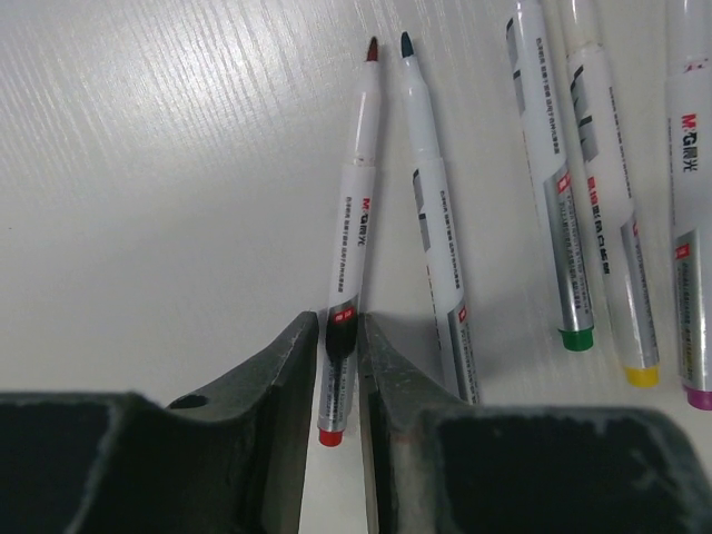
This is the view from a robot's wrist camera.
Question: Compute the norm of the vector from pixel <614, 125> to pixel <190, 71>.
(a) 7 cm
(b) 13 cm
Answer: (b)

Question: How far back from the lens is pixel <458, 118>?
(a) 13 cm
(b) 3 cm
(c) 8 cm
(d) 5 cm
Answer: (a)

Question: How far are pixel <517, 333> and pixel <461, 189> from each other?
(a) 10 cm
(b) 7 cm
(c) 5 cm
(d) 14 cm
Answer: (c)

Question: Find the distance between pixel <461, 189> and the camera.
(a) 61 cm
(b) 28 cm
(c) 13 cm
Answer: (c)

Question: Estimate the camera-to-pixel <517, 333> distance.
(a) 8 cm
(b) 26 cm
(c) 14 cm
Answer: (c)

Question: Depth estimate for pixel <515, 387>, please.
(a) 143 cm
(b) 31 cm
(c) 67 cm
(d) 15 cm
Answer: (d)

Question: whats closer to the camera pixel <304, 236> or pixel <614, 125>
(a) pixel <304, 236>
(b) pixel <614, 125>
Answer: (b)

